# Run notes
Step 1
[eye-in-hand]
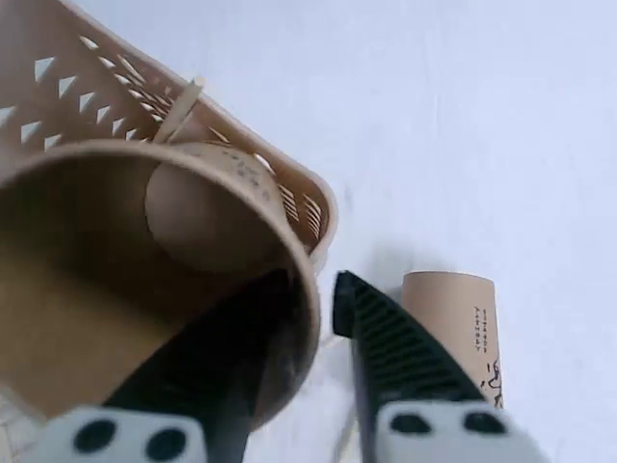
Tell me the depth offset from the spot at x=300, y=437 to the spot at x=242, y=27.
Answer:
5.0 cm.
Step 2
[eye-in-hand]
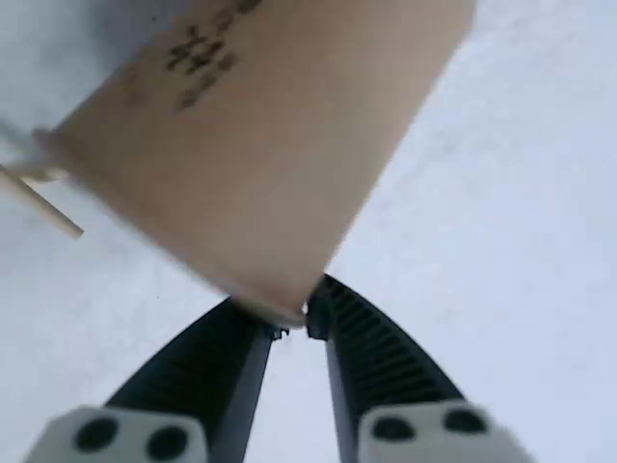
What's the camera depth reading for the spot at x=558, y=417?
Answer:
26.5 cm.
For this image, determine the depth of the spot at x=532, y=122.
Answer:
18.3 cm.
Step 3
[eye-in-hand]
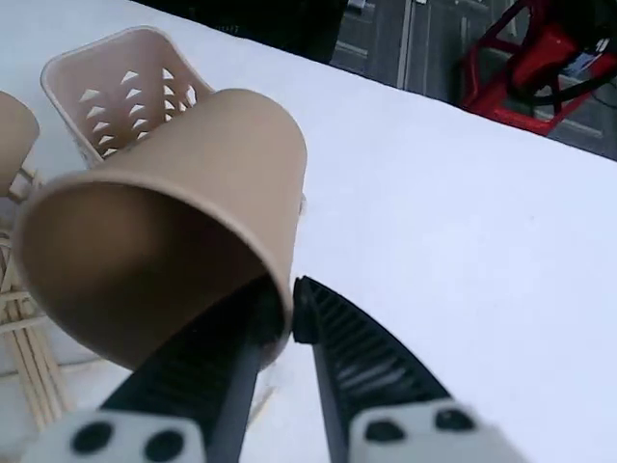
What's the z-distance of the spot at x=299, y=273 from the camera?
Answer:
38.6 cm.
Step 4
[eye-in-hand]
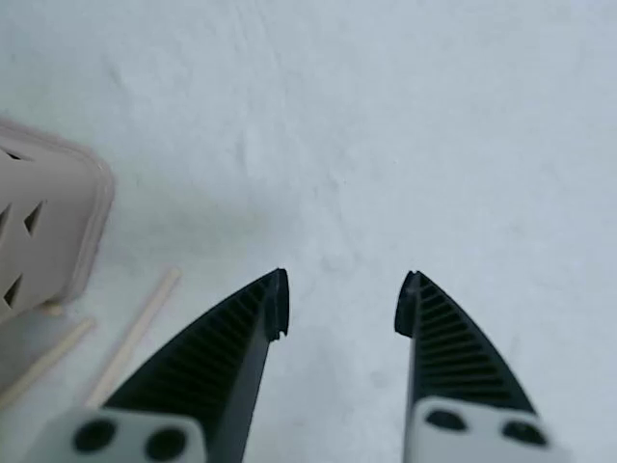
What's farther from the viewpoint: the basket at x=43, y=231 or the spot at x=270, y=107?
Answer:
The spot at x=270, y=107.
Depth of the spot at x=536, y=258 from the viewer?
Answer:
19.4 cm.
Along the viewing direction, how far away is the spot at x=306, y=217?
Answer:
19.5 cm.
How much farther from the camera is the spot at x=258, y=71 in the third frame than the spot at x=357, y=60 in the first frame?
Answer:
13.6 cm.
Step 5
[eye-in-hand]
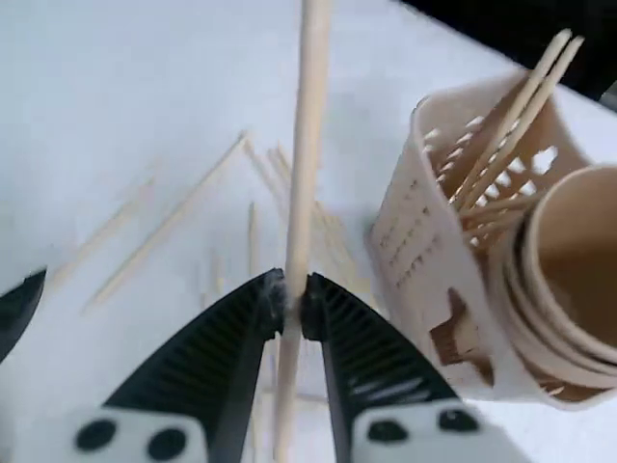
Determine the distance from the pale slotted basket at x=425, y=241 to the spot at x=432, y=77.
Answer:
25.5 cm.
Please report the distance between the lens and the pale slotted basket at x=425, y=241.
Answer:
23.3 cm.
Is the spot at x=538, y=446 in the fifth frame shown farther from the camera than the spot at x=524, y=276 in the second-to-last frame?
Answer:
Yes.
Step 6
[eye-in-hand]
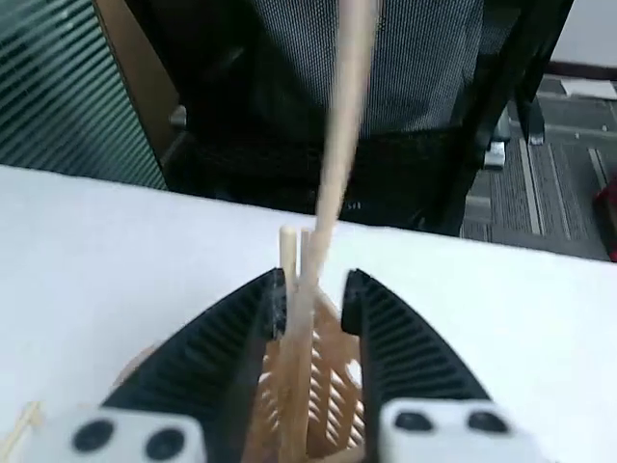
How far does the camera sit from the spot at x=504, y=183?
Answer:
151.3 cm.
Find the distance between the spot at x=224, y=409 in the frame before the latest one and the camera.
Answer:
8.3 cm.
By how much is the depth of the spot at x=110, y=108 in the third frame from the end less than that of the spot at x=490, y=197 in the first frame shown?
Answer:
11.3 cm.
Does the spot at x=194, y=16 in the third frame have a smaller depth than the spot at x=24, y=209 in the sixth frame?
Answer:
No.
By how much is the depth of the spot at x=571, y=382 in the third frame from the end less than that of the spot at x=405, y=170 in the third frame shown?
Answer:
25.9 cm.
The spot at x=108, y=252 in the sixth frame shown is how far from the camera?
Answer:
38.1 cm.
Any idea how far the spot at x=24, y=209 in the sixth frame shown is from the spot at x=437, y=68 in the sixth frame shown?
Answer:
46.1 cm.
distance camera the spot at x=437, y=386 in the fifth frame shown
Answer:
8.9 cm.
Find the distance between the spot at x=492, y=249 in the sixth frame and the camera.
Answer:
36.8 cm.
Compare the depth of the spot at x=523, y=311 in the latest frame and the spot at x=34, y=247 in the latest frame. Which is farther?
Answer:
The spot at x=34, y=247 in the latest frame.
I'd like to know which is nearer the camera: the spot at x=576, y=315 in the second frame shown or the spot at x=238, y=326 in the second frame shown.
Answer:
The spot at x=238, y=326 in the second frame shown.
